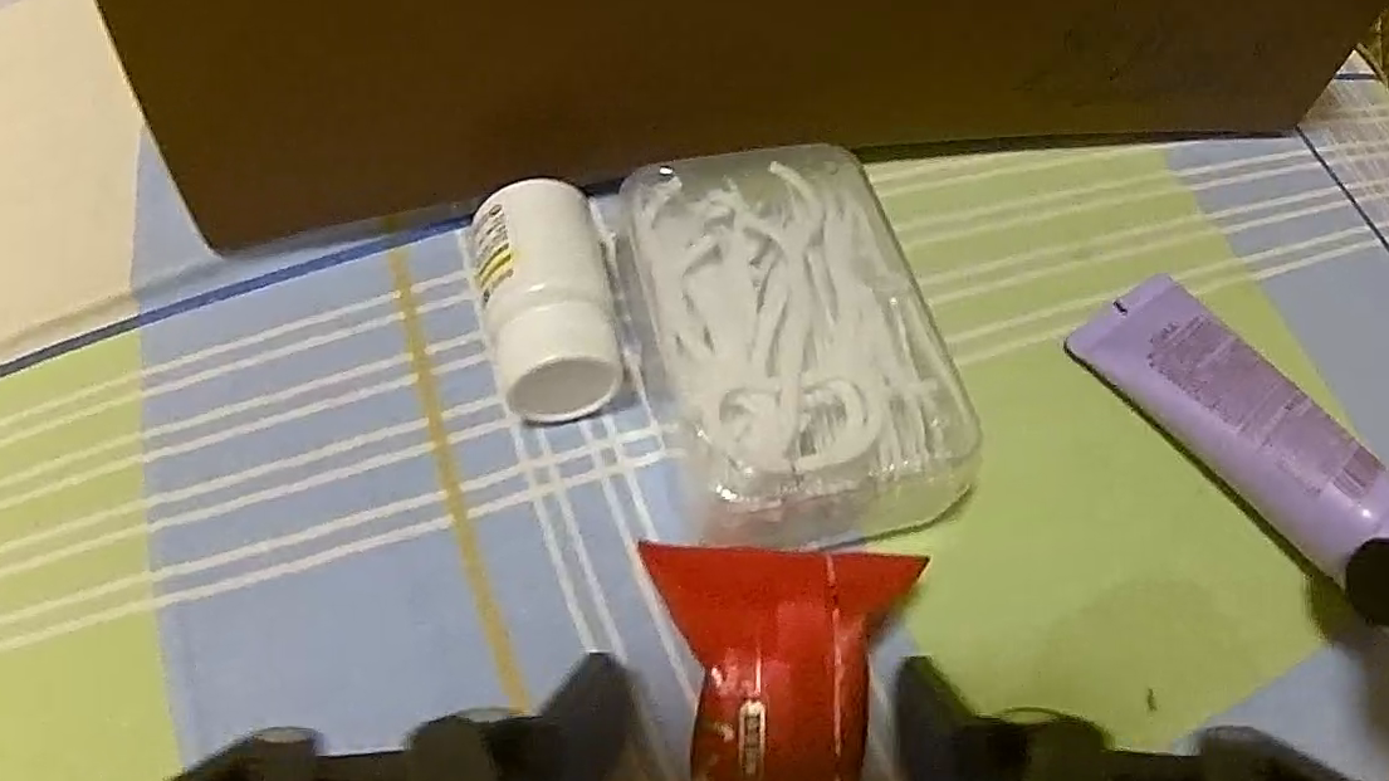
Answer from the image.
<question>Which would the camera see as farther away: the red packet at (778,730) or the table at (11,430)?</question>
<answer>The table.</answer>
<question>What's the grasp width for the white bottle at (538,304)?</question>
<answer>About 0.028m.</answer>
